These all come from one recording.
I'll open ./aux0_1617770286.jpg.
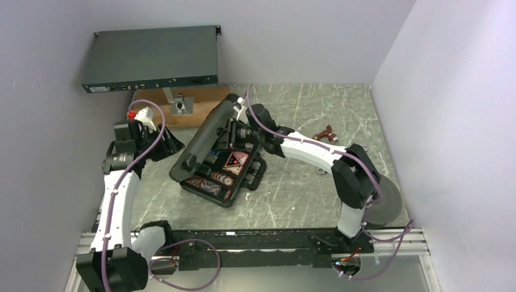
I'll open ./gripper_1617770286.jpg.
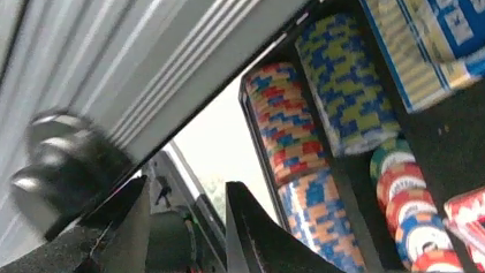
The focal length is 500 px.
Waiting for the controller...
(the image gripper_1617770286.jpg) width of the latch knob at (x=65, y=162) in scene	0.027 m
